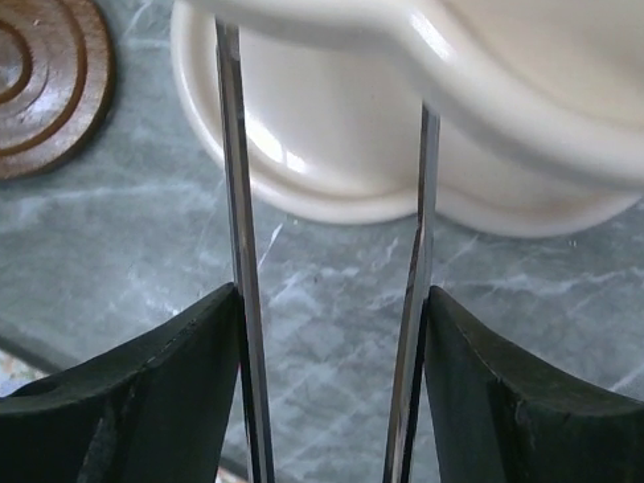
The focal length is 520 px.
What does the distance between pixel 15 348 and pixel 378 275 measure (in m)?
0.185

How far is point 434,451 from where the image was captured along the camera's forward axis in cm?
26.3

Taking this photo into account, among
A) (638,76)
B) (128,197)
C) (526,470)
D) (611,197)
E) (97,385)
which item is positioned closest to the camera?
(526,470)

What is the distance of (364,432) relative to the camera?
0.863 feet

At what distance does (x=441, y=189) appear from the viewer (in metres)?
0.241

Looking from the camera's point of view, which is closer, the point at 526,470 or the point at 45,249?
the point at 526,470

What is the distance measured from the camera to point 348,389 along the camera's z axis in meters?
0.262

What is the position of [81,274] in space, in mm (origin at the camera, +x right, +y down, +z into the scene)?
(-119, 16, 263)

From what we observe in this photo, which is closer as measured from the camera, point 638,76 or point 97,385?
point 97,385

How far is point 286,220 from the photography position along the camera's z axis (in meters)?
0.258

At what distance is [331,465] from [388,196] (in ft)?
0.455

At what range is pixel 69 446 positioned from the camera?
0.062 meters

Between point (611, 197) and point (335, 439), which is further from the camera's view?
point (335, 439)

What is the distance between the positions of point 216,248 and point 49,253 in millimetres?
82

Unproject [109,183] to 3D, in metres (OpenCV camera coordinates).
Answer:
(-0.104, -0.029, 0.259)

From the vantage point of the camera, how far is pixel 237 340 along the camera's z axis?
0.473ft

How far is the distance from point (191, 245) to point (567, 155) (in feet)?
0.644

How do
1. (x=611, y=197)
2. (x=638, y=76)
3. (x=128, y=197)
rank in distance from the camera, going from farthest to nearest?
(x=128, y=197) > (x=611, y=197) > (x=638, y=76)

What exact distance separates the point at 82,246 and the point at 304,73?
13.8cm

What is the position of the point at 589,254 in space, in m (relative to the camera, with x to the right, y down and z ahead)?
(0.134, 0.007, 0.254)

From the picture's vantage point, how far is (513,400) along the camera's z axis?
0.070 m

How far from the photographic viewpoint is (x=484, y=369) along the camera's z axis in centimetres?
8.6

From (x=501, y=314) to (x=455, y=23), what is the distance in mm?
187
